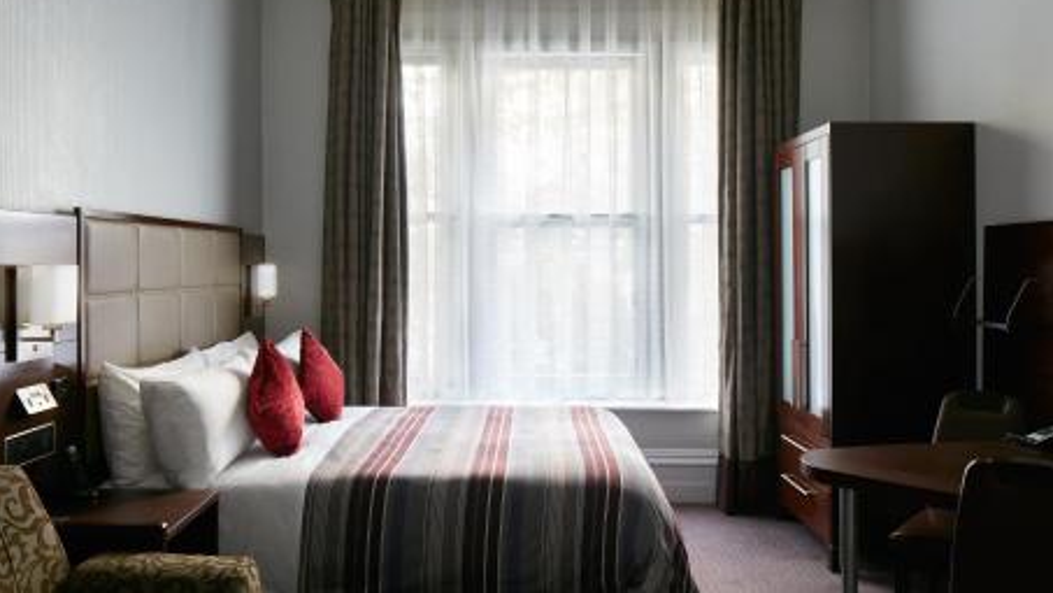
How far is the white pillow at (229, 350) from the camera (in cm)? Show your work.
Opposite edges: (205, 361), (257, 340)
Actual span ≈ 23.6 cm
Span in the image = √((257 − 205)² + (361 − 340)²) = 56 px
Focal length ≈ 950 px
Distance from the camera = focal length × actual span ÷ span in the image = 950 × 23.6 ÷ 56 = 400.4 cm
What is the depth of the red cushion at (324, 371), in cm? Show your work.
Opposite edges: (306, 330), (330, 422)
Actual span ≈ 37.8 cm
Span in the image = √((330 − 306)² + (422 − 330)²) = 95 px
Distance from the camera = focal length × actual span ÷ span in the image = 950 × 37.8 ÷ 95 = 378.0 cm
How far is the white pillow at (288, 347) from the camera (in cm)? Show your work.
Opposite edges: (296, 329), (296, 365)
Actual span ≈ 15.8 cm
Span in the image = 365 − 329 = 36 px
Distance from the camera = focal length × actual span ÷ span in the image = 950 × 15.8 ÷ 36 = 416.9 cm
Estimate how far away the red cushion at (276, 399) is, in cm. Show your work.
Opposite edges: (273, 343), (273, 455)
Actual span ≈ 37.8 cm
Span in the image = 455 − 343 = 112 px
Distance from the camera = focal length × actual span ÷ span in the image = 950 × 37.8 ÷ 112 = 320.6 cm
